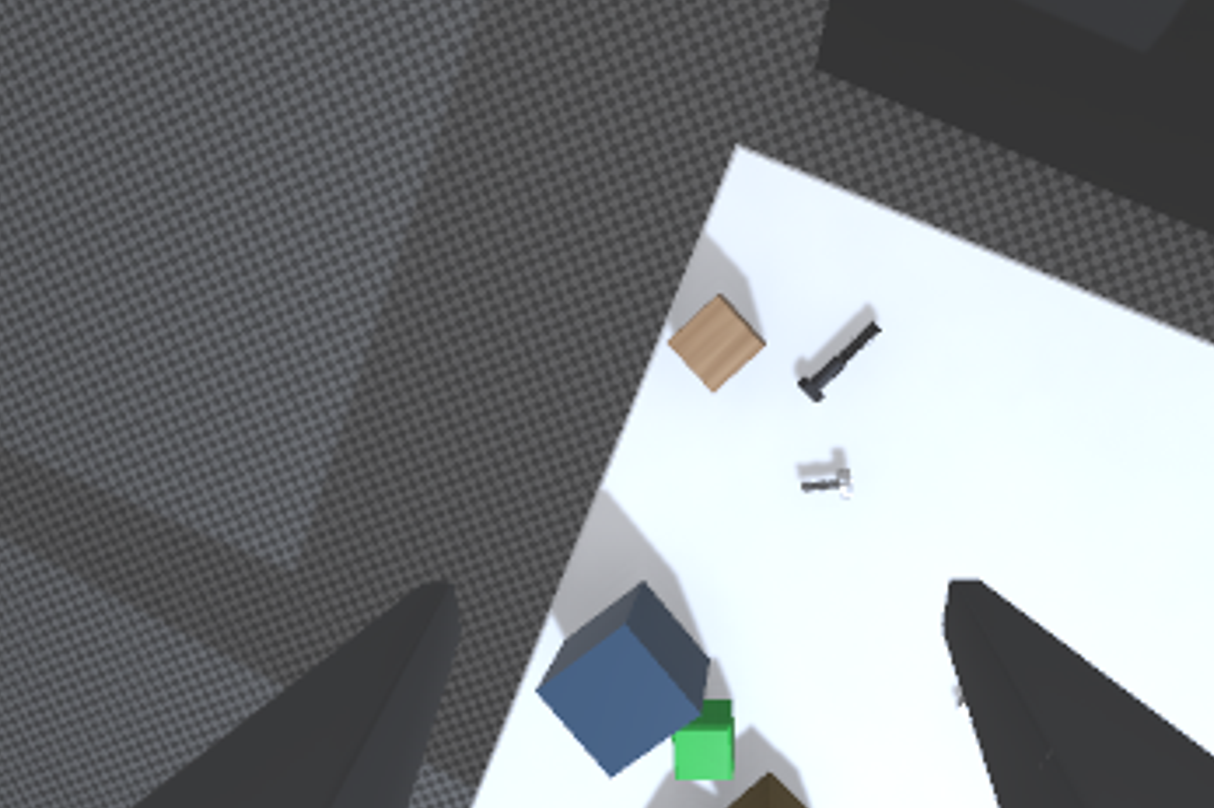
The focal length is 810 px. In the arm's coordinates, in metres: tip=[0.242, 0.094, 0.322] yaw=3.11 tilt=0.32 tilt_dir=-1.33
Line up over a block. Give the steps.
Block: at (715, 344)
Spot straight below the gripper: (752, 368)
Gap right in the picture ≈ -0.016 m
Gap up in the picture ≈ 0.014 m
Picture right, in the arm's axes = (cos(yaw), sin(yaw)) = (cos(3.11), sin(3.11)) = (-1.000, 0.032)
Picture up, in the arm's axes = (-sin(yaw), cos(yaw)) = (-0.032, -1.000)
Move = gap right × picture right + gap up × picture up = -0.016 × (-1.000, 0.032) + 0.014 × (-0.032, -1.000) = (0.016, -0.015) m
Target = tip + move = (0.242, 0.094) + (0.016, -0.015) = (0.258, 0.079) m
Distance to move = √(0.016² + (-0.015)²) = 0.022 m
Already lined up (within 0.02 m)? 0.022 ≥ 0.02, so no
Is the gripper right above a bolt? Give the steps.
Bolt: at (837, 365)
Spot straight below the gripper: (752, 368)
Gap right in the picture ≈ 0.041 m
Gap up in the picture ≈ 0.002 m
Picture right, in the arm's axes = (cos(yaw), sin(yaw)) = (cos(3.11), sin(3.11)) = (-1.000, 0.032)
Picture up, in the arm's axes = (-sin(yaw), cos(yaw)) = (-0.032, -1.000)
Move = gap right × picture right + gap up × picture up = 0.041 × (-1.000, 0.032) + 0.002 × (-0.032, -1.000) = (-0.041, -0.001) m
Target = tip + move = (0.242, 0.094) + (-0.041, -0.001) = (0.201, 0.093) m
Distance to move = √((-0.041)² + (-0.001)²) = 0.041 m
Lined up (within 0.02 m)? 0.041 ≥ 0.02, so no
